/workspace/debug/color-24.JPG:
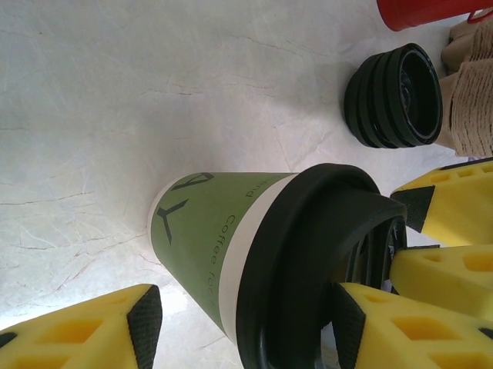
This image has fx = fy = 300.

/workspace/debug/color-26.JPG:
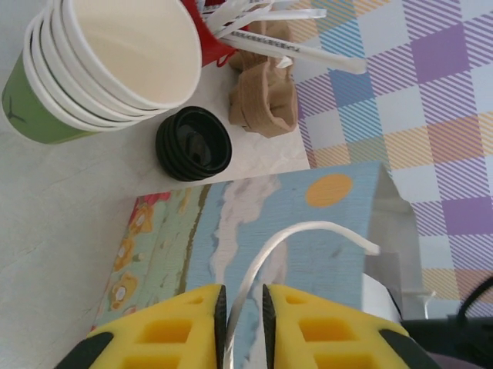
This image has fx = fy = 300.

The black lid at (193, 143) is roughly 0.097 m across.
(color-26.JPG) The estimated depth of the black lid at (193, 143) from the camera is 0.379 m.
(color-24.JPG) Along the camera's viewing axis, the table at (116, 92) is 0.161 m out.
